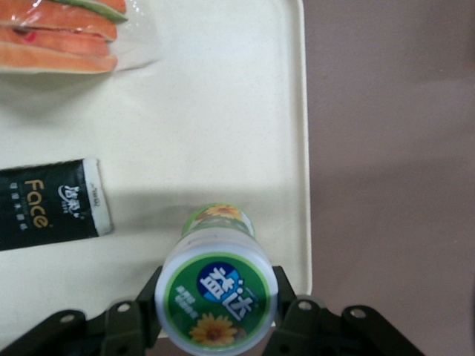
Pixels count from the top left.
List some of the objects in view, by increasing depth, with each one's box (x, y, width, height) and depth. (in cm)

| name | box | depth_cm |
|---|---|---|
| black tissue packet | [0, 159, 112, 92] | 18.2 |
| white tray | [0, 0, 311, 348] | 21.0 |

